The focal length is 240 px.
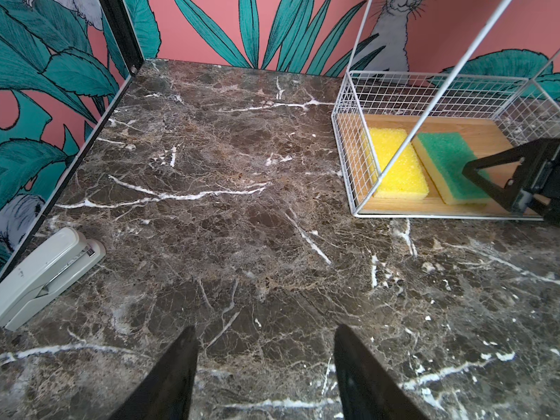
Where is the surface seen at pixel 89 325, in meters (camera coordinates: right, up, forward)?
(-0.200, -0.113, 0.237)

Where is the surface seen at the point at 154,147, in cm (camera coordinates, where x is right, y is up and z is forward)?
(-20.2, 9.4, 36.1)

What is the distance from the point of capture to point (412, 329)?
273 mm

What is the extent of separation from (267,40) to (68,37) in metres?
0.350

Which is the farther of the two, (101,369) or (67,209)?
(67,209)

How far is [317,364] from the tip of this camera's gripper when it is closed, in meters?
0.184

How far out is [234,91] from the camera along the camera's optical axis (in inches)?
17.59

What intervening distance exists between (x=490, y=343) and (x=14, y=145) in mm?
620

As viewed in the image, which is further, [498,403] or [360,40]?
[360,40]

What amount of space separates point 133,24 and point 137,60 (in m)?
0.063

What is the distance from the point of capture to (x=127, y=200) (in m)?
0.312

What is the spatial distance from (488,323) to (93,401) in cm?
41.3

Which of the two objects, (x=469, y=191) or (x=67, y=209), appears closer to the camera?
(x=67, y=209)

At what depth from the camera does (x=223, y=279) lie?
0.904ft

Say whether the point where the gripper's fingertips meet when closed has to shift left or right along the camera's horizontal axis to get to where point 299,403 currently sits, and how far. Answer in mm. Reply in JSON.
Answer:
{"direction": "right", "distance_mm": 25}

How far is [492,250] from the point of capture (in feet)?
1.100

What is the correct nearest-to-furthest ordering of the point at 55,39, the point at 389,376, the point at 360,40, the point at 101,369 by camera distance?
the point at 389,376 < the point at 101,369 < the point at 55,39 < the point at 360,40

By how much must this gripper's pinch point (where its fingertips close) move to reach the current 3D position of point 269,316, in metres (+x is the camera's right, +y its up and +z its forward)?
(-0.005, -0.060, 0.167)

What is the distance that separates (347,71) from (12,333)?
1.672 ft

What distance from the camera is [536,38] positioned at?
0.480 m

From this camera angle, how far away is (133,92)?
419mm

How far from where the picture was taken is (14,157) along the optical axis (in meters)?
0.290

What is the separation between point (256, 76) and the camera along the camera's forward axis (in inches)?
18.84

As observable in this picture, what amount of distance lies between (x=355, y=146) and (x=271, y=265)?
22.5cm

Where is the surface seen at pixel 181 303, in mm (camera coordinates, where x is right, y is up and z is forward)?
(-110, -97, 258)

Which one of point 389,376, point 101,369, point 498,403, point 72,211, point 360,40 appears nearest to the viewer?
point 389,376

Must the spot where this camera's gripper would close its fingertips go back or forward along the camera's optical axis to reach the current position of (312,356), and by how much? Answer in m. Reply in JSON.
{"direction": "forward", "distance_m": 0.153}
